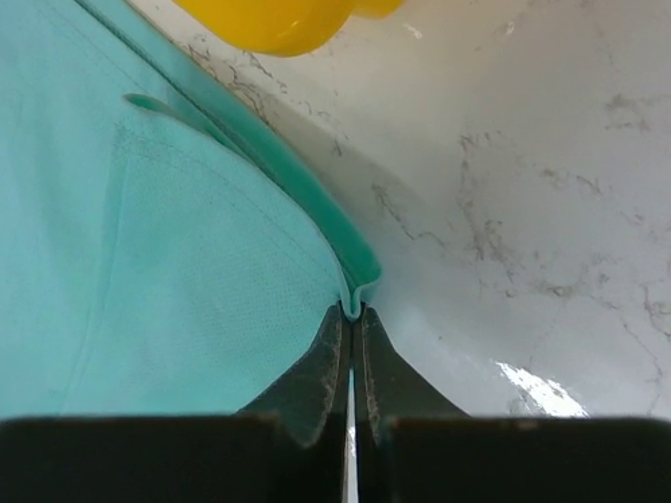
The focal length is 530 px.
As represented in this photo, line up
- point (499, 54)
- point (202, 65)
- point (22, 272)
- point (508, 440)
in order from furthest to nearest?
point (22, 272), point (202, 65), point (499, 54), point (508, 440)

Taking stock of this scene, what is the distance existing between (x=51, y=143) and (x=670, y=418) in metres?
0.253

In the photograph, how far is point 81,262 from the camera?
0.793 feet

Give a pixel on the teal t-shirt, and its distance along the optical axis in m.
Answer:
[96, 219], 0.230 m

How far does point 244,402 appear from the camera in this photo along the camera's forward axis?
0.209 meters

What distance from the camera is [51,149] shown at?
9.28 inches

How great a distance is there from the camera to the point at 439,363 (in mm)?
166

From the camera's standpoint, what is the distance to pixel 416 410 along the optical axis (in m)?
0.077

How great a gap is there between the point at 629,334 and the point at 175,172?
16.1cm

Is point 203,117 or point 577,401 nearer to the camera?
point 577,401

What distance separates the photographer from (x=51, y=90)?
228 millimetres

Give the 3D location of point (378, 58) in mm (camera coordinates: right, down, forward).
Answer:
(13, -57, 155)

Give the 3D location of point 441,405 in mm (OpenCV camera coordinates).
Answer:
(16, 24, 80)

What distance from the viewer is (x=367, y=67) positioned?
0.515 ft

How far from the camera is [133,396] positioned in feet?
0.798

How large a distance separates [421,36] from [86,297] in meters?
0.188

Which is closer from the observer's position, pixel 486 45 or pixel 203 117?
pixel 486 45

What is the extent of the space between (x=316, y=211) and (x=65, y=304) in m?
0.152
